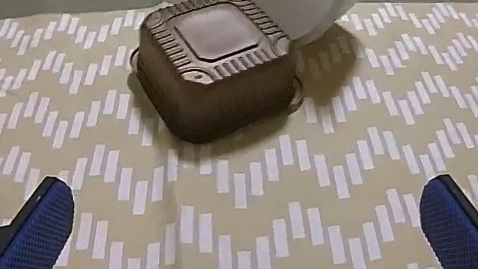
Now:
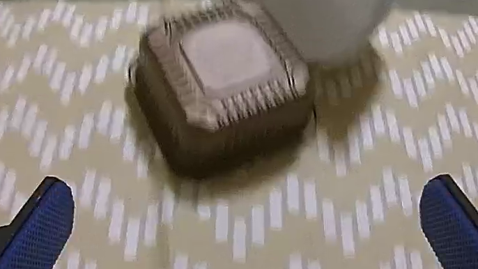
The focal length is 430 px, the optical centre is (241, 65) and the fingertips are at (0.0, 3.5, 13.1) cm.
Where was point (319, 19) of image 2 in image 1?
[297, 7]
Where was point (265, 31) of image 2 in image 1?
[250, 14]
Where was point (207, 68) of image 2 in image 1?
[199, 41]
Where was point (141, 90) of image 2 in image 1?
[142, 72]
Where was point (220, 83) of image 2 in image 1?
[211, 53]
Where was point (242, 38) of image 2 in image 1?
[229, 19]
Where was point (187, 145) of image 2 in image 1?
[185, 107]
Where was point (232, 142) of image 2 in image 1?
[226, 109]
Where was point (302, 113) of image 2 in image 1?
[288, 82]
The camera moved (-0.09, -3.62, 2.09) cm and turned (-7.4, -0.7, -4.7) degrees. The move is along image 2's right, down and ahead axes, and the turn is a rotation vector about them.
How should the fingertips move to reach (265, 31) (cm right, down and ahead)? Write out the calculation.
In image 1: (250, 14)
Lens distortion: small
Corrected for the turn = (250, 14) rotated by (7.4, 0.7, 4.7) degrees = (262, -42)
Shift in y = -42 - 31 = -73 px
Pixels from centre = -42 - 65 = -107 px
Depth = (focal length · move down - pixels from centre · move ahead) / shift = (430 · (-3.62) - (-107) · 2.09) / (-73) = (-1556.6 - (-223.63)) / (-73) = -1332.97 / (-73) = 18.3 cm
Right of the camera = (x - centre x) · depth / focal length = (265 - 241) · 18.3 / 430 = 1.0 cm
Down from the camera = (y - centre y) · depth / focal length = (31 - 65) · 18.3 / 430 = -1.4 cm
From the fingertips = (right, down, depth) - fingertips = (1.0, -1.4, 18.3) - (0.0, 3.5, 13.1) = (1.0, -4.9, 5.2) cm
Between the fingers? no
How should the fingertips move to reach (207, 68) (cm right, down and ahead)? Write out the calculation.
In image 1: (199, 41)
Lens distortion: small
Corrected for the turn = (199, 41) rotated by (7.4, 0.7, 4.7) degrees = (208, -19)
Shift in y = -19 - 68 = -87 px
Pixels from centre = -19 - 65 = -84 px
Depth = (focal length · move down - pixels from centre · move ahead) / shift = (430 · (-3.62) - (-84) · 2.09) / (-87) = (-1556.6 - (-175.56)) / (-87) = -1381.04 / (-87) = 15.9 cm
Right of the camera = (x - centre x) · depth / focal length = (207 - 241) · 15.9 / 430 = -1.3 cm
Down from the camera = (y - centre y) · depth / focal length = (68 - 65) · 15.9 / 430 = 0.1 cm
From the fingertips = (right, down, depth) - fingertips = (-1.3, 0.1, 15.9) - (0.0, 3.5, 13.1) = (-1.3, -3.4, 2.8) cm
Between the fingers? no
